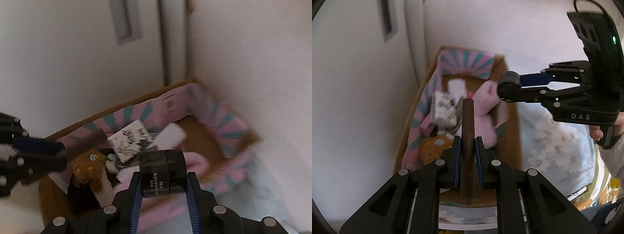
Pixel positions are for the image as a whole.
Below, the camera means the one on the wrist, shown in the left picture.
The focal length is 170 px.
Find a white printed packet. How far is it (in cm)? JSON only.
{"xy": [131, 143], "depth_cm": 28.7}
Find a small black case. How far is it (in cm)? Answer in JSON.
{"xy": [163, 173], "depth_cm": 11.5}
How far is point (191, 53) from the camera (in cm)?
32.9
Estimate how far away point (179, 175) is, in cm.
11.5
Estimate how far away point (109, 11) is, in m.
0.214
